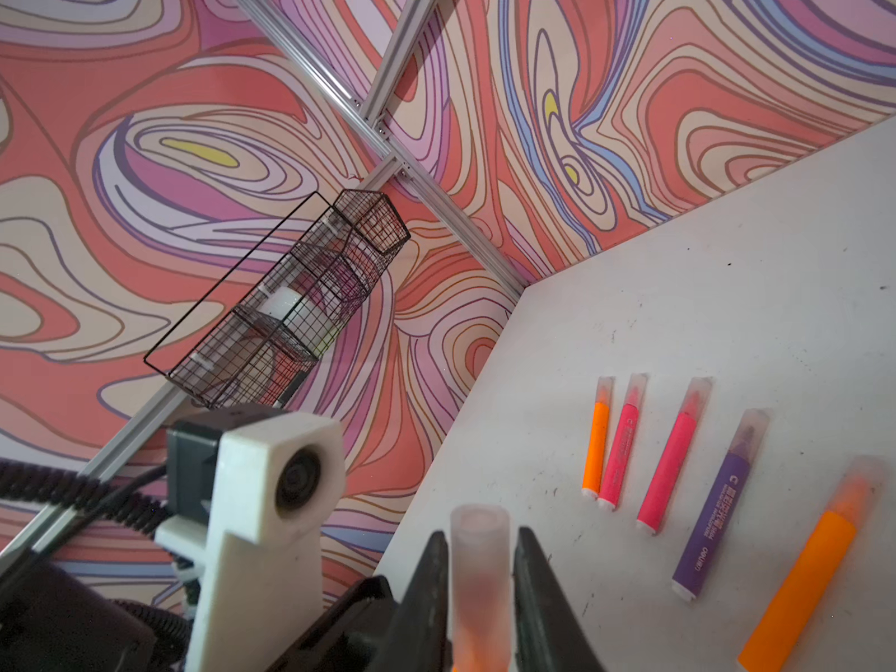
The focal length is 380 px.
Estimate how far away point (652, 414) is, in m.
0.367
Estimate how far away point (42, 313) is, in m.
0.477
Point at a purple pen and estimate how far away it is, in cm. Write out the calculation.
Position in the image: (729, 481)
Endpoints: (681, 596), (761, 409)
Apparent size = sqrt((761 - 681)^2 + (596 - 409)^2) = 203 px
Actual size ≈ 14.1 cm
Distance from the camera = focal length * actual size / apparent size = 380 * 14.1 / 203 = 26.4 cm
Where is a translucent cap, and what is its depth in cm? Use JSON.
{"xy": [637, 386], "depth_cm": 39.6}
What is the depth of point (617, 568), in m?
0.298
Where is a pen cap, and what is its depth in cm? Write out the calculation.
Position in the image: (756, 416)
Endpoints: (740, 456), (760, 408)
Apparent size = sqrt((760 - 740)^2 + (456 - 408)^2) = 52 px
Actual size ≈ 3.9 cm
Distance from the camera = focal length * actual size / apparent size = 380 * 3.9 / 52 = 28.5 cm
